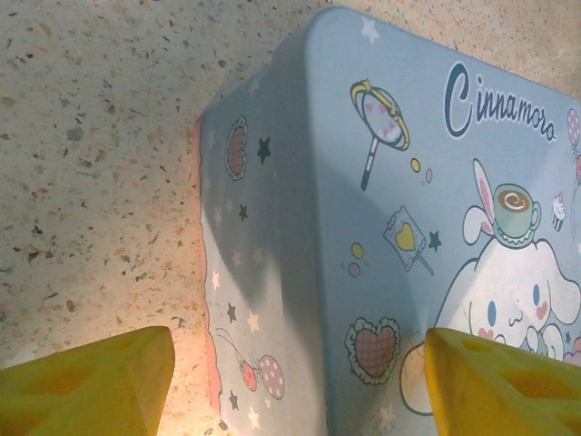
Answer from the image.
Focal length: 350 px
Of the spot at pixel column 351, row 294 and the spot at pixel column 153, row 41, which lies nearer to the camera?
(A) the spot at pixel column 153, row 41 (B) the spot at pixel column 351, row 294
B
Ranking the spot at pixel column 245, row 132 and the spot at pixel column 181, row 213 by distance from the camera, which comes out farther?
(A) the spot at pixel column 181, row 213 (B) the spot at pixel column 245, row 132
A
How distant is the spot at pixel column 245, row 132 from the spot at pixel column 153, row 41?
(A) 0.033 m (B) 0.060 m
B
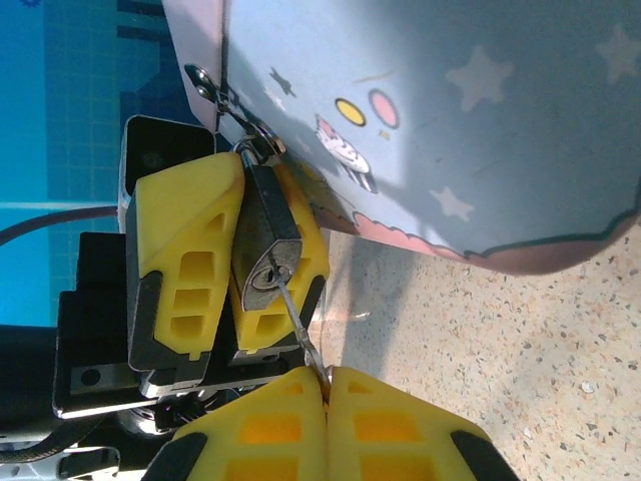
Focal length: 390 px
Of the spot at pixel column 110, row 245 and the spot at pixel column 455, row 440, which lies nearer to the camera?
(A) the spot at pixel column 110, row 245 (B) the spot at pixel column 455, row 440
B
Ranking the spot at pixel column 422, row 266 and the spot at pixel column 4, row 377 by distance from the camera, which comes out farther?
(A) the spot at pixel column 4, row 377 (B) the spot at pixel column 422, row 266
B
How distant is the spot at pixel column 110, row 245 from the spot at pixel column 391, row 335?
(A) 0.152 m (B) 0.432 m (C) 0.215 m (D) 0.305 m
C
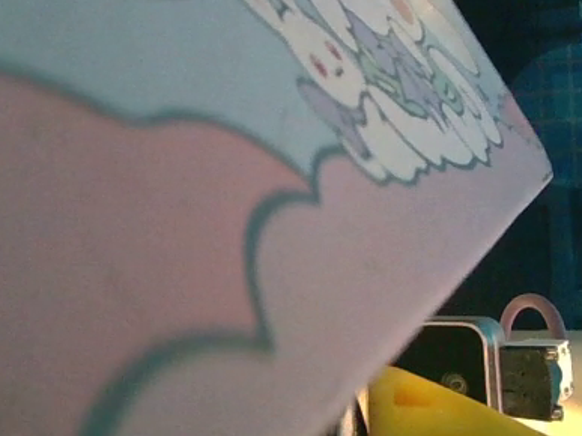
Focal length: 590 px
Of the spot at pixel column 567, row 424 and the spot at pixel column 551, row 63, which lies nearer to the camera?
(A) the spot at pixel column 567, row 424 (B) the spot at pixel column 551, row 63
A
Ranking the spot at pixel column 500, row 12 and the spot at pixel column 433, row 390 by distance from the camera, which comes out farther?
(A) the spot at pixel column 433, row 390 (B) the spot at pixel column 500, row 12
B
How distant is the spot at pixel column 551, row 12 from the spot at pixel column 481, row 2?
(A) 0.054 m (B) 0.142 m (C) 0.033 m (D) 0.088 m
D
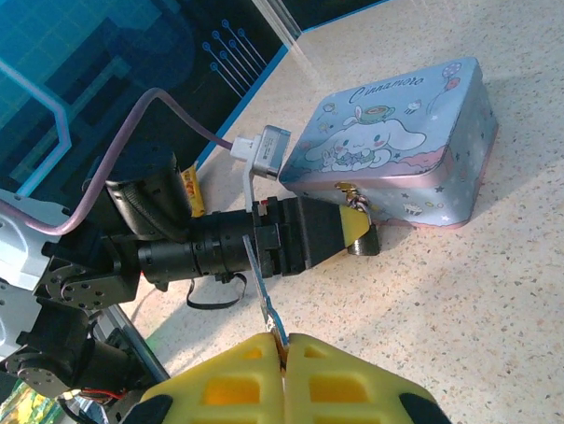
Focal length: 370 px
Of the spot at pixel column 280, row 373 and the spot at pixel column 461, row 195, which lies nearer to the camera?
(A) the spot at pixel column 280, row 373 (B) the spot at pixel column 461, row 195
A
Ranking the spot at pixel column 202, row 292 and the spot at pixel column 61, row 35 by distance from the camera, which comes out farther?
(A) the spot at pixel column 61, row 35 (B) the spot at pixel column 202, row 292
A
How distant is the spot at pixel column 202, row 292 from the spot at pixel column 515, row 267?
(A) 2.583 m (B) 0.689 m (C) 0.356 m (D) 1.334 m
C
